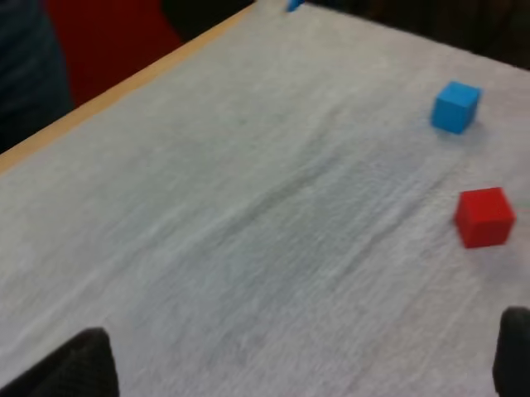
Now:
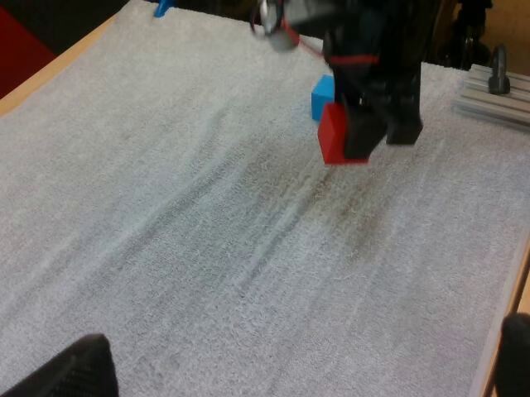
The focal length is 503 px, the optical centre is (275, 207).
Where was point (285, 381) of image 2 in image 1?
[366, 382]
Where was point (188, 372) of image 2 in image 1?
[270, 353]
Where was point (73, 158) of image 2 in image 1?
[191, 136]
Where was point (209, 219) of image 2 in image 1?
[309, 210]
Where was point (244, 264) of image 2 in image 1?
[339, 258]
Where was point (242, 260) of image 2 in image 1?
[337, 255]
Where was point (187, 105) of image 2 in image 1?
[303, 98]
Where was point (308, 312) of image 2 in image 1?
[399, 317]
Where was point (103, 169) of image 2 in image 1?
[217, 149]
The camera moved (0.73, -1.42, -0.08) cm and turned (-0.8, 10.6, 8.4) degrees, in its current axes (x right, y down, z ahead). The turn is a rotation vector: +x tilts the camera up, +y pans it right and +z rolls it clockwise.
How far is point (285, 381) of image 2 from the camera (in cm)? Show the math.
Match in image 1: (366, 382)
Lens distortion: small
With the camera's turn undone = (366, 382) rotated by (0.8, -10.6, -8.4) degrees = (295, 363)
Parallax in y = 363 - 381 = -18 px
Pixels from centre = 363 - 207 = 156 px
Depth = (focal length × move down - pixels from centre × move ahead) / parallax = (503 × (-1.42) - 156 × (-0.08)) / (-18) = (-714.26 - (-12.48)) / (-18) = -701.78 / (-18) = 39.0 cm
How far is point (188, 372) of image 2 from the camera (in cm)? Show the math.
Match in image 1: (270, 353)
Lens distortion: small
With the camera's turn undone = (270, 353) rotated by (0.8, -10.6, -8.4) degrees = (198, 354)
Parallax in y = 354 - 372 = -18 px
Pixels from centre = 354 - 207 = 147 px
Depth = (focal length × move down - pixels from centre × move ahead) / parallax = (503 × (-1.42) - 147 × (-0.08)) / (-18) = (-714.26 - (-11.76)) / (-18) = -702.5 / (-18) = 39.0 cm
